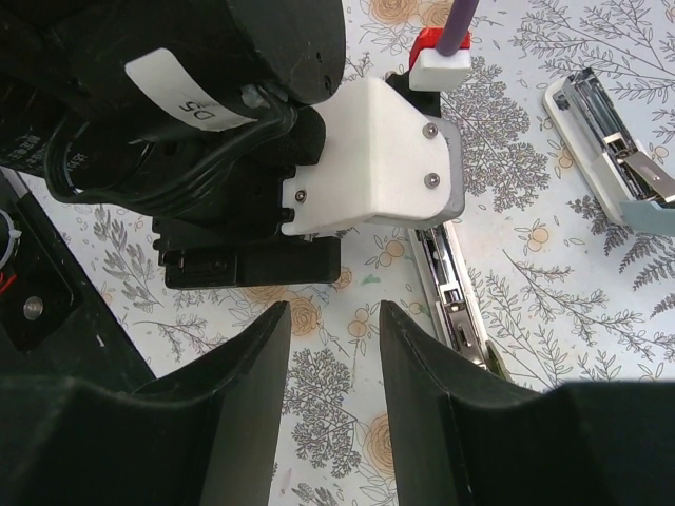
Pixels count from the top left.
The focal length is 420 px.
Depth of the point at (99, 86) from the viewer, in inches? Format: JSON
Answer: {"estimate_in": 3.6}
What's the z-distance of the point at (276, 82) from the camera, in inches? Format: JSON
Answer: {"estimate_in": 3.3}
the depth at the point at (311, 404), in inches? Format: JSON
Answer: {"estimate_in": 11.1}
Figure out the depth difference between the point at (484, 33) and the closer point at (647, 240)
[inches] Format: JSON
Answer: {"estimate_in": 1.9}
Compare the depth of the point at (442, 212) and the point at (419, 271); which is closer to the camera? Format: JSON
Answer: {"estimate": "point at (442, 212)"}
